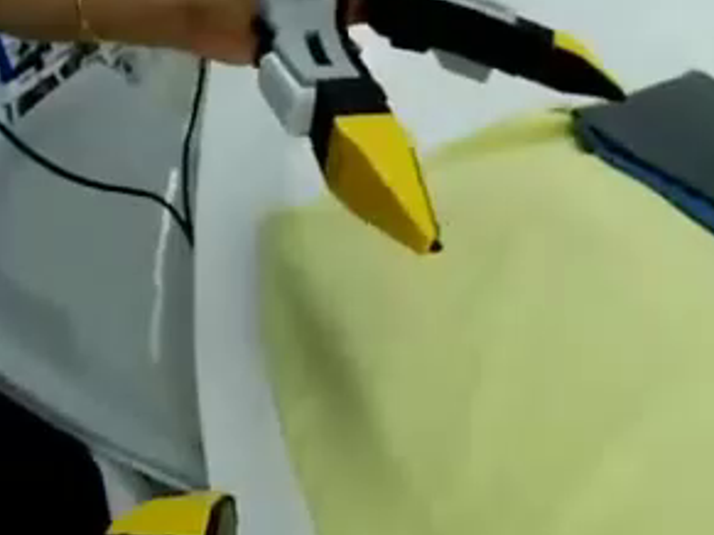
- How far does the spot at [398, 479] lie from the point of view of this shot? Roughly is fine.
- 19 cm
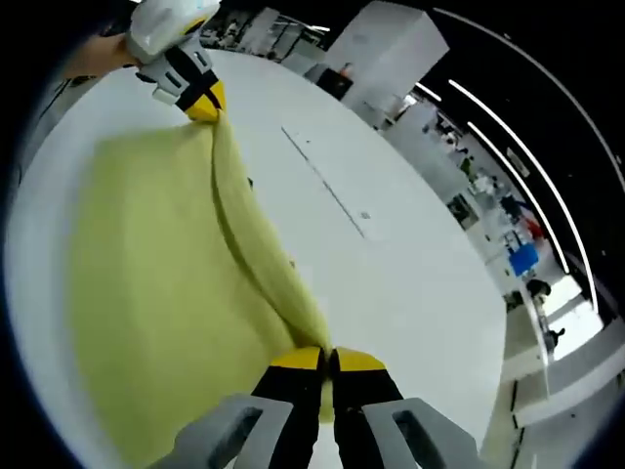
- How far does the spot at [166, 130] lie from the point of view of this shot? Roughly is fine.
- 20 cm
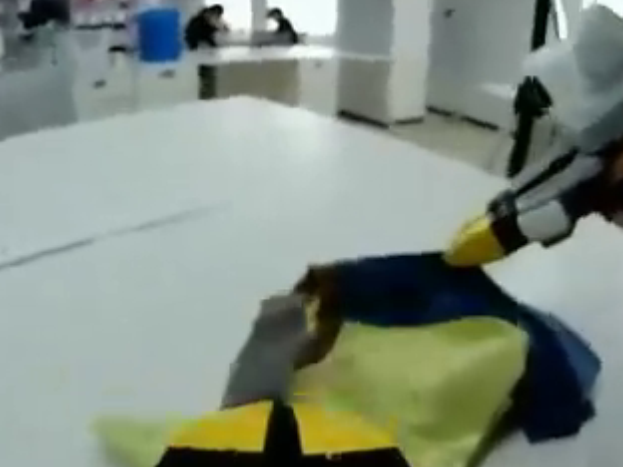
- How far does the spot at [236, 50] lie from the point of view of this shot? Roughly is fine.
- 308 cm
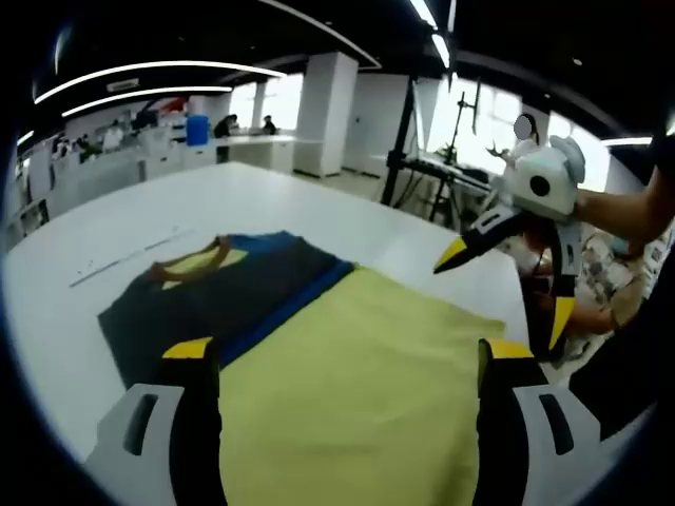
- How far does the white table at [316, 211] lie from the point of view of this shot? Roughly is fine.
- 51 cm
